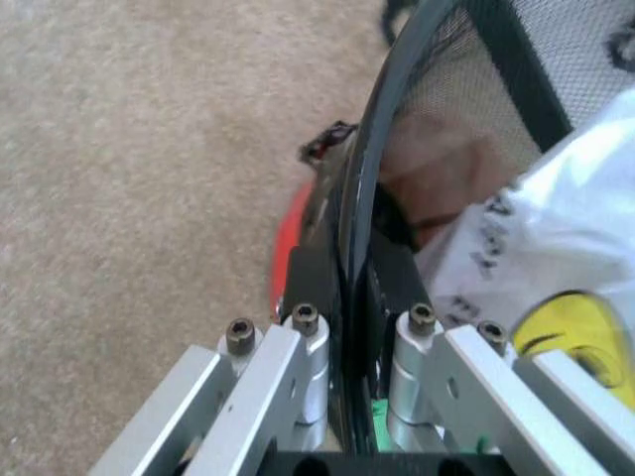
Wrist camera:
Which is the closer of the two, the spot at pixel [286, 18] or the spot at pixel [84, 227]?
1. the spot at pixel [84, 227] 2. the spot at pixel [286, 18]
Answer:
1. the spot at pixel [84, 227]
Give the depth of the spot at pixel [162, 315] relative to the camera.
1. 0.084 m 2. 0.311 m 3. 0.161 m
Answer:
2. 0.311 m
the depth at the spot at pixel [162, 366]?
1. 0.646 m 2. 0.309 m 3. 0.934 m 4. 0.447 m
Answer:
2. 0.309 m
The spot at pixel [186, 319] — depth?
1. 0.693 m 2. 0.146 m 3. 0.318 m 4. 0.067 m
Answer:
3. 0.318 m
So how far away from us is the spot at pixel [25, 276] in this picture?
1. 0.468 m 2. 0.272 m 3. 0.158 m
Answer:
2. 0.272 m
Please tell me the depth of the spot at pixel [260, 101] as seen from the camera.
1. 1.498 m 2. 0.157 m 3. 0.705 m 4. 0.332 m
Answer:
4. 0.332 m
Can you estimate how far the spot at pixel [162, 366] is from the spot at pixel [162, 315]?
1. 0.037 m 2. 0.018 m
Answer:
1. 0.037 m
